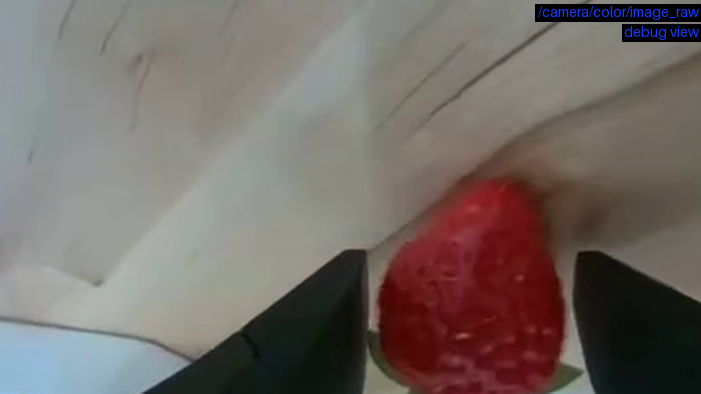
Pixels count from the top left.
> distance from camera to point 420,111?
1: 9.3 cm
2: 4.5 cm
1
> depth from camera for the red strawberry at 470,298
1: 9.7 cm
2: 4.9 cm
1
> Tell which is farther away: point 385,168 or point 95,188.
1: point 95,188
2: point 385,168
1
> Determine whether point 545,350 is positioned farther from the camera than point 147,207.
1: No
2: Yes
1
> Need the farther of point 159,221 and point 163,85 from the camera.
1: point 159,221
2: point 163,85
1
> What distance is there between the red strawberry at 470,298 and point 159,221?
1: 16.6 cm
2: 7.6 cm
2
